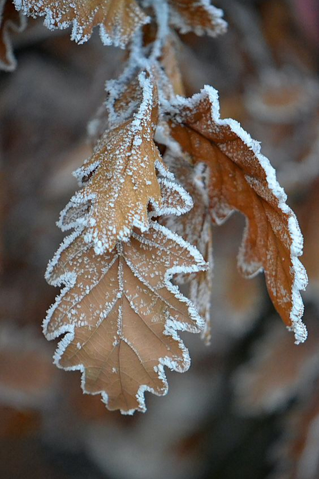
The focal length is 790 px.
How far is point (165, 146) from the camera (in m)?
0.232
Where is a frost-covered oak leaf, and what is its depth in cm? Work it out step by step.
Position in the image: (247, 197)
Edges: (193, 95), (306, 335)
Size in pixels = √((306 - 193)² + (335 - 95)²) = 265 px
Actual size ≈ 7.2 cm
Distance from the camera = focal length · actual size / size in pixels = 790 · 7.2 / 265 = 21.5 cm
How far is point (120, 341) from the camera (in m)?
0.216
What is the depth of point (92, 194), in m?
0.208
